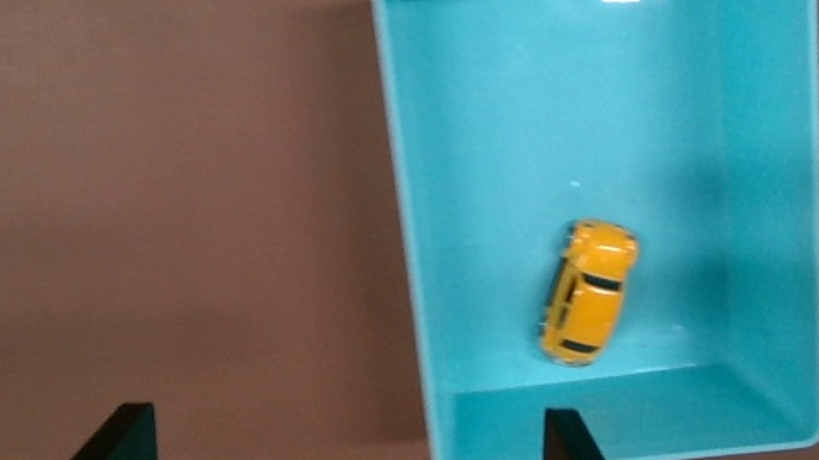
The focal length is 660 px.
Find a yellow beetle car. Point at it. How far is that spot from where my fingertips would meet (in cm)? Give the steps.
Where the fingertips would meet: pixel (355, 423), depth ≈ 16.4 cm
Yellow beetle car: pixel (602, 252), depth ≈ 46.1 cm
Ahead = object depth - fingertip depth = 46.1 - 16.4 = 29.7 cm
Right of the fingertips ≈ 15.3 cm
Down from the fingertips ≈ -1.1 cm
Distance = sqrt(ahead^2 + right^2 + down^2) = sqrt(29.7^2 + 15.3^2 + (-1.1)^2) = 33.4 cm
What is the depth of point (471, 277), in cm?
49.5
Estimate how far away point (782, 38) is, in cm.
38.7
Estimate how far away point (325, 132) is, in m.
0.479
